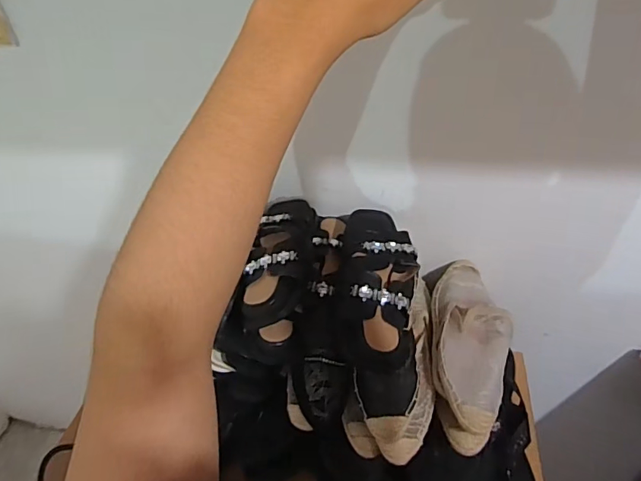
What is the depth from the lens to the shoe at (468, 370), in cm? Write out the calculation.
Edge pixels: (458, 260), (474, 455)
Actual size across the line of sight ~ 29.2 cm
Apparent size = sqrt((474 - 458)**2 + (455 - 260)**2) = 196 px
Focal length ~ 470 px
Distance from the camera = focal length * actual size / apparent size = 470 * 29.2 / 196 = 70.0 cm
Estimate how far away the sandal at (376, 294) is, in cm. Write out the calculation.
Edge pixels: (383, 211), (369, 369)
Actual size across the line of sight ~ 22.7 cm
Apparent size = sqrt((383 - 369)**2 + (369 - 211)**2) = 159 px
Distance from the camera = focal length * actual size / apparent size = 470 * 22.7 / 159 = 67.1 cm
